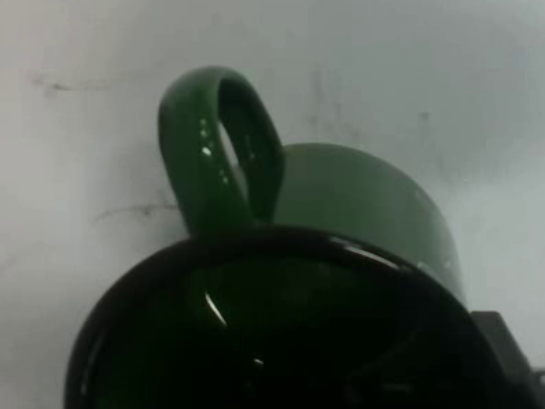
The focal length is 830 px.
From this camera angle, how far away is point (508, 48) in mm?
247

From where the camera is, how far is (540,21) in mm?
244

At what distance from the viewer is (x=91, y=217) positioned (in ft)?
0.92

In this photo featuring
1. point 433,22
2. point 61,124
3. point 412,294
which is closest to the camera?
point 412,294

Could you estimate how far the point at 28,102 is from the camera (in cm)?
27.5

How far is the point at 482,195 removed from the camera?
25.7 centimetres

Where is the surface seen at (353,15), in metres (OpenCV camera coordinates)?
(0.025, -0.058, 0.252)

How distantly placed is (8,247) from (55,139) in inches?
1.62

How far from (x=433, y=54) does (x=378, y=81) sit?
0.02m

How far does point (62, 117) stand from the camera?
274mm

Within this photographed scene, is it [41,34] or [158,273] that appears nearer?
[158,273]

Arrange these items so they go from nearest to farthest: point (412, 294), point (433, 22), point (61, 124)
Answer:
1. point (412, 294)
2. point (433, 22)
3. point (61, 124)

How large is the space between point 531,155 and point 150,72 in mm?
122

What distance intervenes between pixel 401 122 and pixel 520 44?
0.04 metres

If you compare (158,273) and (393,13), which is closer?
(158,273)

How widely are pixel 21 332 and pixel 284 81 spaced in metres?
0.13

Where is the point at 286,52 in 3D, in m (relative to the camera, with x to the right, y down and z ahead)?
(0.004, -0.047, 0.258)

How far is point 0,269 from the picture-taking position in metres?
0.29

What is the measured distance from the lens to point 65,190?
0.28 m

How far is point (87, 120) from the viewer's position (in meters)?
0.27

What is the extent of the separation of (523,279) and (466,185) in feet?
0.12

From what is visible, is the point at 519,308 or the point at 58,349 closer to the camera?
the point at 519,308

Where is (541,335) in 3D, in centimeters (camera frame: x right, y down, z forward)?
(8.6, 4.2, 26.3)
